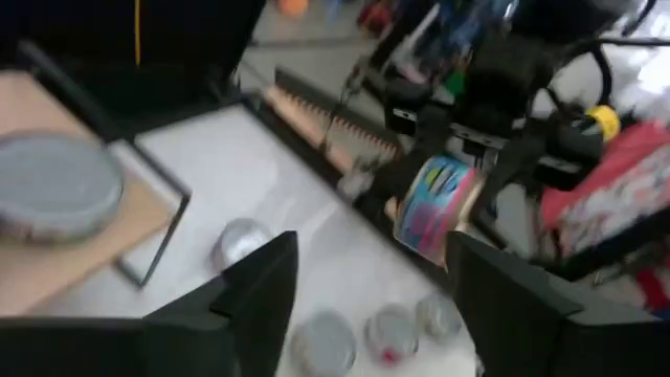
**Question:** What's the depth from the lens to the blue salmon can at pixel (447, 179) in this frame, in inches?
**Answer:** 9.2 inches

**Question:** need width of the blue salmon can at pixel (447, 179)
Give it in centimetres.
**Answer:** 3.8 centimetres

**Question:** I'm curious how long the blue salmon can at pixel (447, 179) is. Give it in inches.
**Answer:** 2.8 inches

